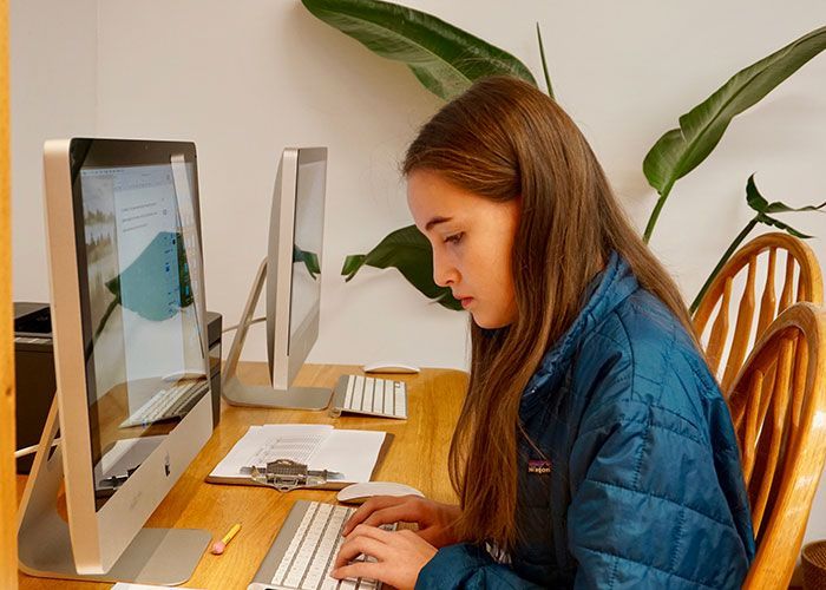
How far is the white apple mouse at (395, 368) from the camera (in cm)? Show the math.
Edge pixels: (362, 367), (420, 368)
Actual size across the view: about 12.9 cm
Apparent size = sqrt((420 - 362)^2 + (368 - 367)^2) = 58 px
Focal length: about 940 px
Depth = focal length * actual size / apparent size = 940 * 12.9 / 58 = 209.1 cm
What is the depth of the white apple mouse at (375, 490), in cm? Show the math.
Edge pixels: (336, 498), (418, 489)
Actual size across the view: about 11.5 cm
Apparent size = sqrt((418 - 336)^2 + (498 - 489)^2) = 82 px
Depth = focal length * actual size / apparent size = 940 * 11.5 / 82 = 131.8 cm
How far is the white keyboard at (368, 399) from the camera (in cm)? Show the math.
Edge pixels: (333, 393), (407, 399)
Actual size across the view: about 14.5 cm
Apparent size = sqrt((407 - 333)^2 + (399 - 393)^2) = 74 px
Depth = focal length * actual size / apparent size = 940 * 14.5 / 74 = 184.2 cm
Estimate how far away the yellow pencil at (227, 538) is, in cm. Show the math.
Edge pixels: (241, 525), (212, 554)
Actual size across the view: about 5.0 cm
Apparent size = sqrt((241 - 212)^2 + (554 - 525)^2) = 41 px
Depth = focal length * actual size / apparent size = 940 * 5.0 / 41 = 114.6 cm
